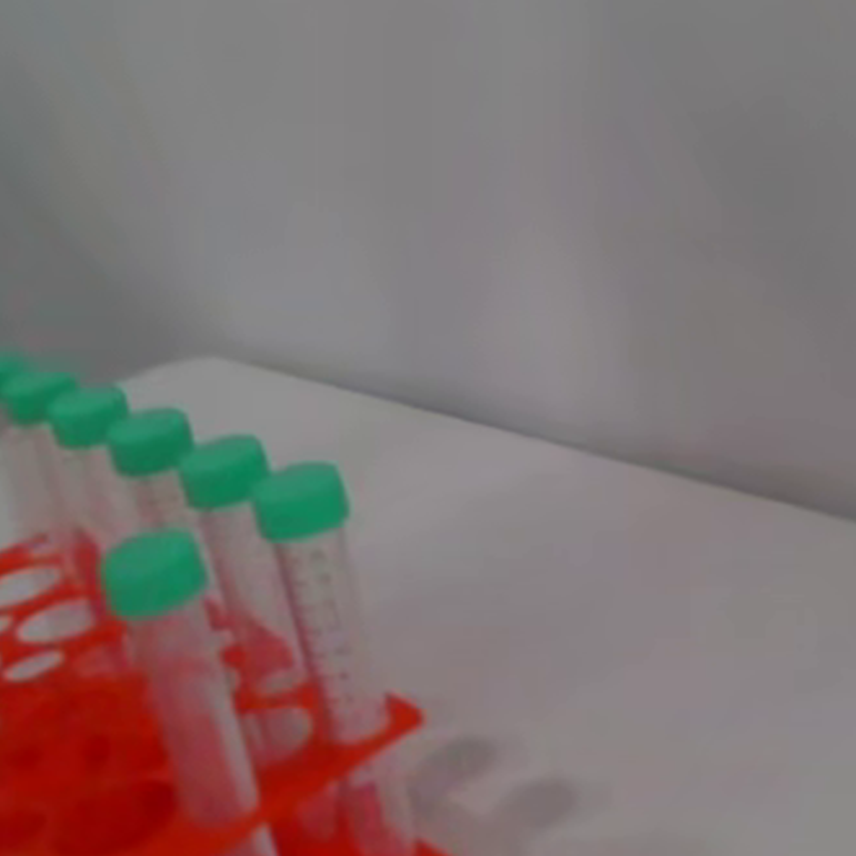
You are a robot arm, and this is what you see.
Prompt: How wide must the gripper open to fit around the green cap located at <298, 500>? (Unit: centimeters)
Response: 2.0

